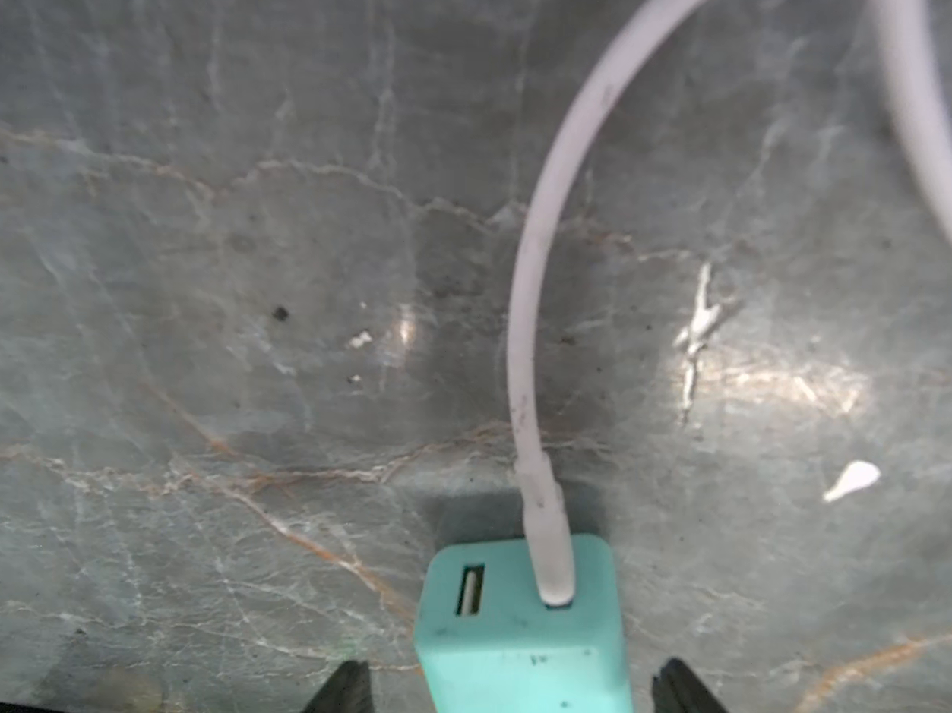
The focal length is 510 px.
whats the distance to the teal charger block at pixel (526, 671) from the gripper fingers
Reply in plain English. approx 0.3 cm
